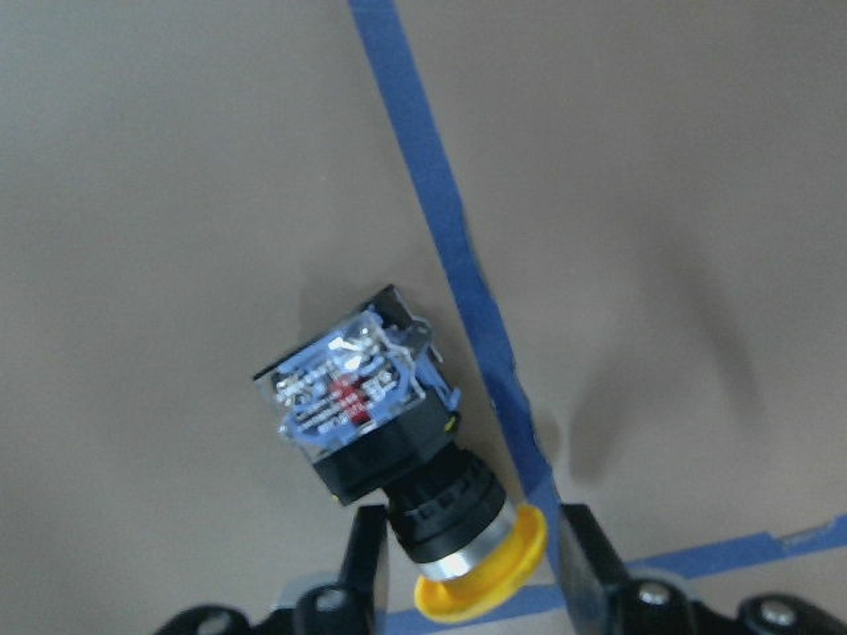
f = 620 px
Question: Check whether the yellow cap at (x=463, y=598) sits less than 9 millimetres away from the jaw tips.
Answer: No.

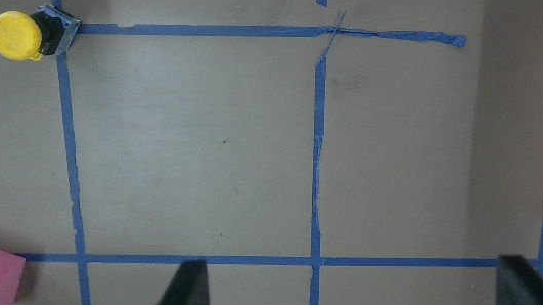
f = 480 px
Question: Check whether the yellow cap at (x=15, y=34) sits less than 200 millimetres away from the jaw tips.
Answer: No.

